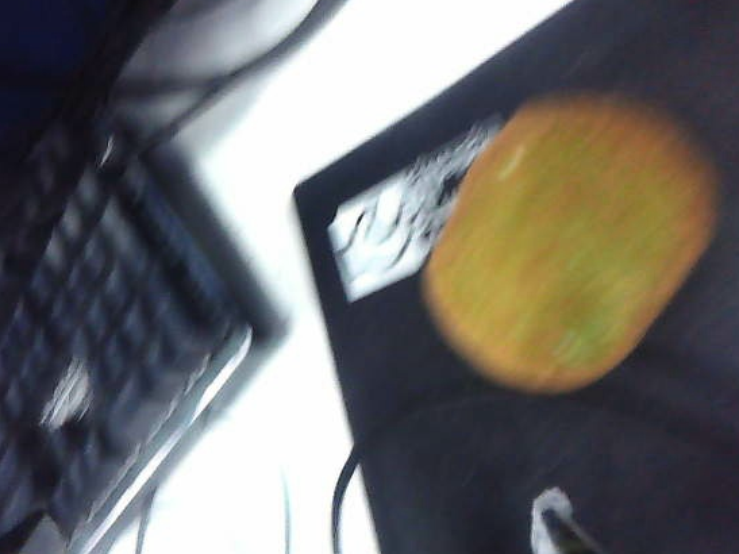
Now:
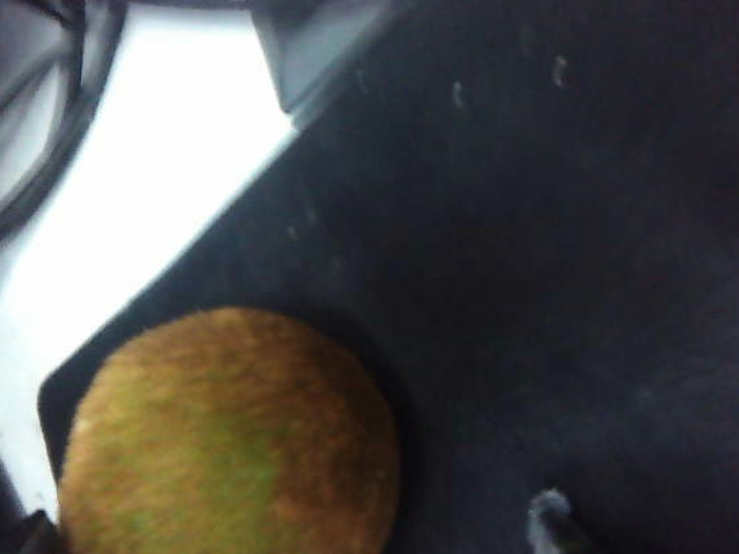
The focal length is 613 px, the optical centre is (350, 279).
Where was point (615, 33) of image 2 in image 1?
out of view
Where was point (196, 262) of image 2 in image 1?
[468, 75]
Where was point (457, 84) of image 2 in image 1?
out of view
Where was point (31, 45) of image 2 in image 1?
out of view
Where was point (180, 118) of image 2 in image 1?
out of view
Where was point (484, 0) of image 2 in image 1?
out of view
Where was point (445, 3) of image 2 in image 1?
out of view
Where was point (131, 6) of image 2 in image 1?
out of view
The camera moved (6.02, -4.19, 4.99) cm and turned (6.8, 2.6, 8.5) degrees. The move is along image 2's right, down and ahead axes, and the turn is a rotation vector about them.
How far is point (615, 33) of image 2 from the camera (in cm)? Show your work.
Match in image 1: out of view, so can't triangulate
Depth by eye ≈ 9.8 cm
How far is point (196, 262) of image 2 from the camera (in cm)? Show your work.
Match in image 1: (468, 75)
Lens distortion: small
Without the rotation = (468, 75) rotated by (-6.8, -2.6, -8.5) degrees = (411, 142)
Disparity in x = 411 − 196 = 215 px
Pixels from centre = 411 − 350 = 61 px
Depth = (focal length × move right − pixels from centre × move ahead) / disparity = (613 × 6.02 − 61 × 4.99) / 215 = (3690.26 − 304.39) / 215 = 3385.87 / 215 = 15.7 cm
